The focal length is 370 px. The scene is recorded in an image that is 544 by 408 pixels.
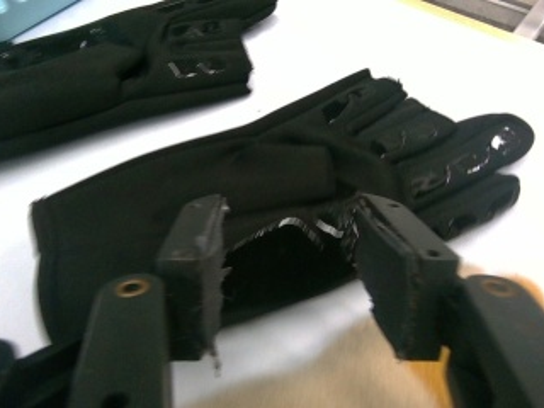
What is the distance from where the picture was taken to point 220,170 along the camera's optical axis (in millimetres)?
169

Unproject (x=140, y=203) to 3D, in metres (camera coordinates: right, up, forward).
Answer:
(-0.058, 0.000, 0.162)

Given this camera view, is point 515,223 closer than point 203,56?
Yes

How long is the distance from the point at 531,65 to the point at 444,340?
0.209 meters

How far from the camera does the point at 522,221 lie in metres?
0.166

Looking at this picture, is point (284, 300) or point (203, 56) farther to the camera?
point (203, 56)

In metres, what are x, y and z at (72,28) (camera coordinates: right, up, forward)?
(-0.124, 0.110, 0.224)

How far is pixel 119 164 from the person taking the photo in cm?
16.9

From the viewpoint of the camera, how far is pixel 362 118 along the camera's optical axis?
0.178 meters

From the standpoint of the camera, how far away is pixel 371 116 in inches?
7.03

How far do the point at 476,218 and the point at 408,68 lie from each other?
10.3 cm

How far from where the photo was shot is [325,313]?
14.7 centimetres

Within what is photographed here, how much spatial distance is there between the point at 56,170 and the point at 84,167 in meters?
0.014

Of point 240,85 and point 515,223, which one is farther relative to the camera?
point 240,85

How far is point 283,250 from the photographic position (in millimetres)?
130

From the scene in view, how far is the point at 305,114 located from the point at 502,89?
11.3 centimetres

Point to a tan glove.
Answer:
(300, 374)

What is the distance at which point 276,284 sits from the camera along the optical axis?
0.425 feet
